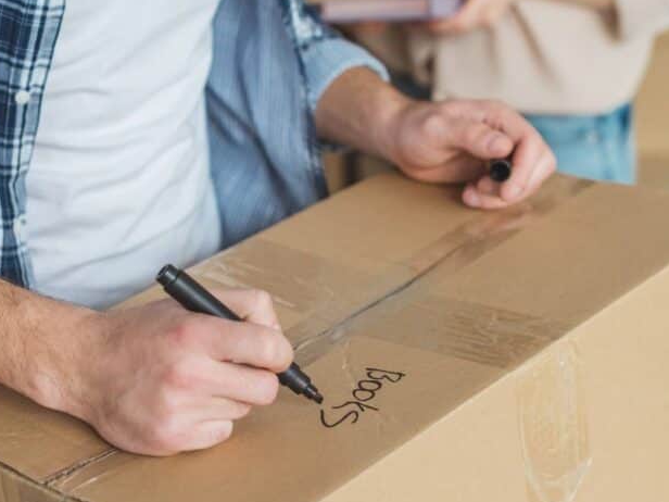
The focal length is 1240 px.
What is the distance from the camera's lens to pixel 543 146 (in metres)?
0.86

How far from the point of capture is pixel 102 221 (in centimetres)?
88

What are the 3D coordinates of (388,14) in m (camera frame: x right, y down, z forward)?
(0.06, -0.26, 1.36)

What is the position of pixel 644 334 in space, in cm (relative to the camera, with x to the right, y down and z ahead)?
(18, 5, 71)

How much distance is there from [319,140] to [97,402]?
1.52ft

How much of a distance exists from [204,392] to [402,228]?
0.94 feet

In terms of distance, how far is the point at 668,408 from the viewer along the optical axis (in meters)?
0.75

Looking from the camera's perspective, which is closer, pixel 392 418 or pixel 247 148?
pixel 392 418

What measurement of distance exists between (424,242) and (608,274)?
134mm

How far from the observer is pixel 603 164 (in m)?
1.48

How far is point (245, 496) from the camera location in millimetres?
546

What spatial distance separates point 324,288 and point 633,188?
24 cm

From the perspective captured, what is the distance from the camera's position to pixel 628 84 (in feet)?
4.89

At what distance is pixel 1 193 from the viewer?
78cm

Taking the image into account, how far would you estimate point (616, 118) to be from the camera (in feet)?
4.98

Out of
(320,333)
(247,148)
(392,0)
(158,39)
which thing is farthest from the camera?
(392,0)

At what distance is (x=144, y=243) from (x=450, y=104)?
245mm

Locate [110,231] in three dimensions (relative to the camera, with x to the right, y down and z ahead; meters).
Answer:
(-0.16, -0.01, 0.88)

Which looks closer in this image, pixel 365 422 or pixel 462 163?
pixel 365 422

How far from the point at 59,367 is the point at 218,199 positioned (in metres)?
0.42

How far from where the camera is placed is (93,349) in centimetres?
61

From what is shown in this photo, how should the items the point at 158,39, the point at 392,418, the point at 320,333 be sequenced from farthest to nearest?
the point at 158,39 → the point at 320,333 → the point at 392,418

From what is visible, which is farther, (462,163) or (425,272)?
(462,163)
